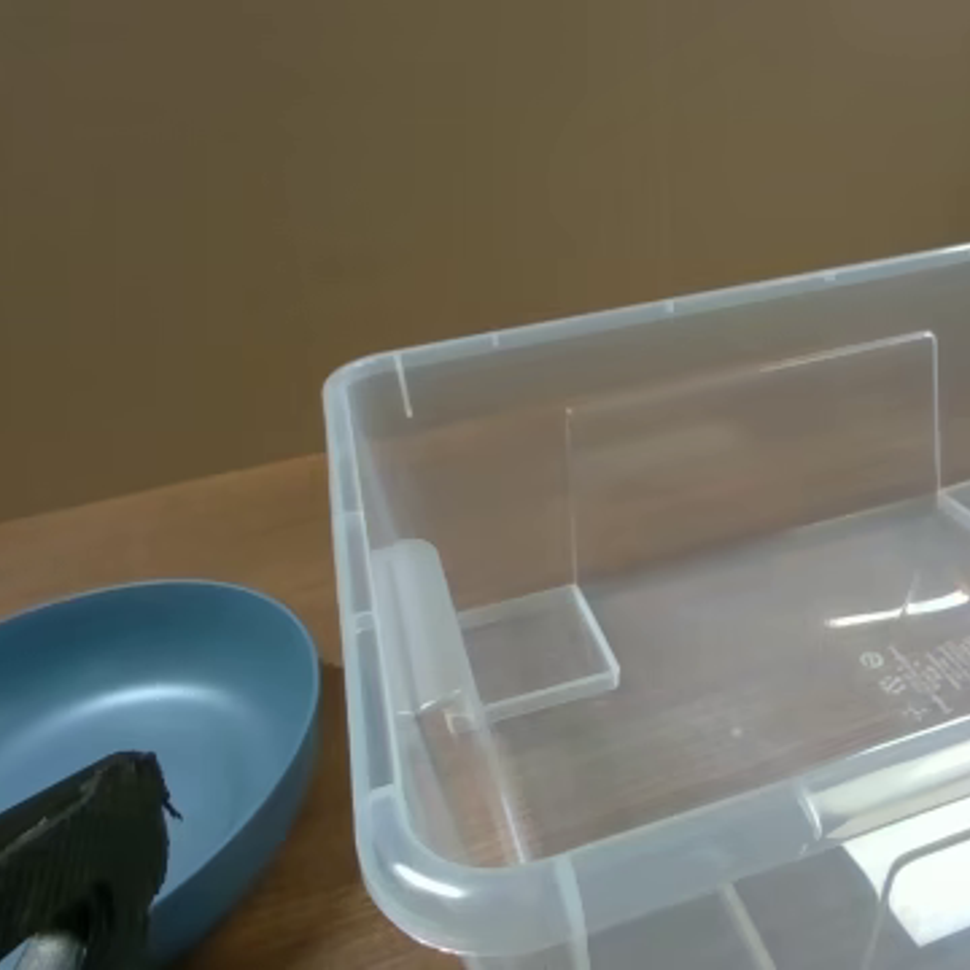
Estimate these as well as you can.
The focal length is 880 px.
[request] Please estimate how far the blue bowl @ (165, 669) lies ahead of the gripper tips along its pointing axis. Measure in cm. No need to be exact.
[reply] approx. 24 centimeters
[request] which way to nudge the arm for the blue bowl, left or right
[reply] left
[request] Which way should the end effector shift to line up with the container @ (806, 540), left or right?
[reply] right
[request] From the fingertips, how far forward (along the gripper axis) is the container @ (806, 540)? Measure in cm. No need to be exact.
[reply] approx. 32 centimeters
